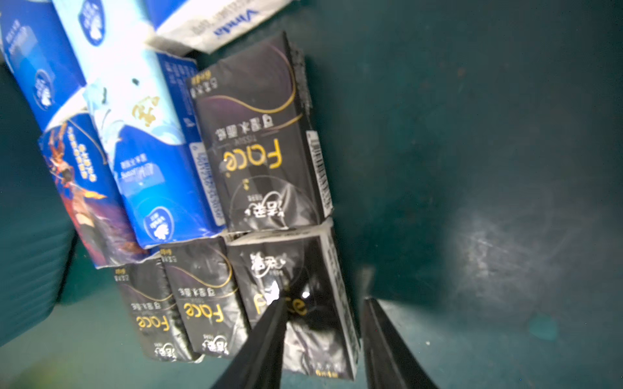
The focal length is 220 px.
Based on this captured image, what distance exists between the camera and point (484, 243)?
8.4cm

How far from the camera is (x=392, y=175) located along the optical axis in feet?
0.295

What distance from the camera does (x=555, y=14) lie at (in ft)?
0.214

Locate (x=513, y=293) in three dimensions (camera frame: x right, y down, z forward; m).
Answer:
(0.078, 0.036, 0.084)

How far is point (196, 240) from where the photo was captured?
0.106 meters

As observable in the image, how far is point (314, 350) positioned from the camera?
0.094 m

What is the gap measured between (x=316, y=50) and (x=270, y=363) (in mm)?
115

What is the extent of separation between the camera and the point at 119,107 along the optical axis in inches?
3.77

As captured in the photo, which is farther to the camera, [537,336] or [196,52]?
[196,52]

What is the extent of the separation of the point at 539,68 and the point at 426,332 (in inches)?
4.03

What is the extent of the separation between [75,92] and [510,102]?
18.2cm

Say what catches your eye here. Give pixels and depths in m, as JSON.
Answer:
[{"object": "corner black pack", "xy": [316, 336], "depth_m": 0.093}]

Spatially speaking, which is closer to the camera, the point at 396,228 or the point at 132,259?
the point at 396,228

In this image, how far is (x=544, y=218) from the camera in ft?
0.250

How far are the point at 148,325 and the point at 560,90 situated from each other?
218 millimetres

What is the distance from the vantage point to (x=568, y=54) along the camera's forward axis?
6.6 centimetres

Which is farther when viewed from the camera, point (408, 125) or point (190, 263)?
point (190, 263)

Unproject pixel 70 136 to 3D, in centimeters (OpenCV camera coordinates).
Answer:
(-12.0, -2.6, 10.8)
